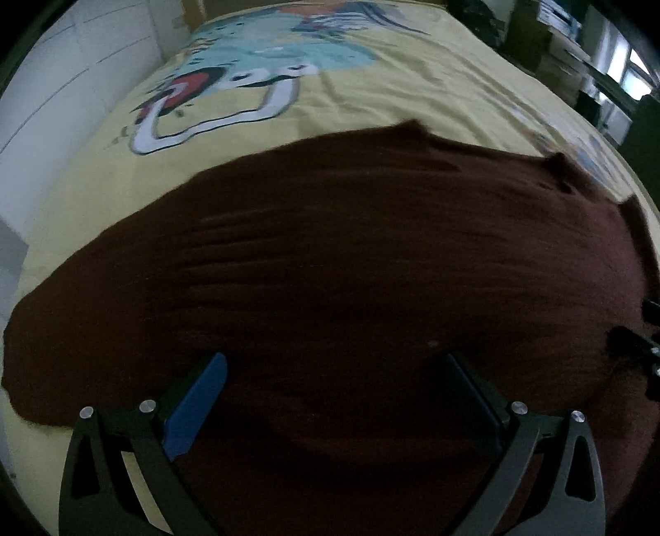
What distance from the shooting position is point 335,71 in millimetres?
267

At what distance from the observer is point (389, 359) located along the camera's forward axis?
10.6cm

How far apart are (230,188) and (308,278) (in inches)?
3.22

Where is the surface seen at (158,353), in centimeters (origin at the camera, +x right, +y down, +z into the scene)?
(-9.3, 4.0, 10.9)

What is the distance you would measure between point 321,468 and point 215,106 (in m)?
0.357

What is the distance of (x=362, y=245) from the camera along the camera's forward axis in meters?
0.128

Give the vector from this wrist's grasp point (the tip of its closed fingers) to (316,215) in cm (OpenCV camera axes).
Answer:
(-0.8, -6.9, 0.5)

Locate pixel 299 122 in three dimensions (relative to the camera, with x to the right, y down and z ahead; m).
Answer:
(-0.029, -0.141, 0.198)

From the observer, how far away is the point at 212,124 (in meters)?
0.215

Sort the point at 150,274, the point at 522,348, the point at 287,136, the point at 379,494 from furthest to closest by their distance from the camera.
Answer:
the point at 287,136 > the point at 150,274 > the point at 522,348 > the point at 379,494

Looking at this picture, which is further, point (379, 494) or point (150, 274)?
point (150, 274)

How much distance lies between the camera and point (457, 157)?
154 millimetres

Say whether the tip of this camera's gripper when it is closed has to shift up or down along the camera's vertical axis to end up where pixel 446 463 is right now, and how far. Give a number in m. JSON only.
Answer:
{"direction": "down", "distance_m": 0.050}

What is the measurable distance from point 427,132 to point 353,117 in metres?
0.074

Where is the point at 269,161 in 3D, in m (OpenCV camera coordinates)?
(-0.041, -0.077, 0.152)

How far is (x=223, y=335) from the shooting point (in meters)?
0.113

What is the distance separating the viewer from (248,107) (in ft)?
0.734

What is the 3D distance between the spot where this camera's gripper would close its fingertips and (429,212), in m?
0.092

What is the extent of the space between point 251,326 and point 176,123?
11.67 inches

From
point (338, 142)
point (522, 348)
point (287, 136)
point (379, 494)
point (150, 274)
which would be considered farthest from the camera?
point (287, 136)

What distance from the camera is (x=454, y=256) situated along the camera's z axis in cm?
12.4

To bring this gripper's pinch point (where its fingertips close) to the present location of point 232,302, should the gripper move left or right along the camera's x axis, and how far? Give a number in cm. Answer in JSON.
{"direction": "left", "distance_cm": 4.9}

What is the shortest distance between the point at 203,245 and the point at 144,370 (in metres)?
0.080

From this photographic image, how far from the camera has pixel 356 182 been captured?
0.468 feet

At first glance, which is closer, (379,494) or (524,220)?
(379,494)

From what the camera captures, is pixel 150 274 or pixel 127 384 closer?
pixel 127 384

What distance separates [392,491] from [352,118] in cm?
26.6
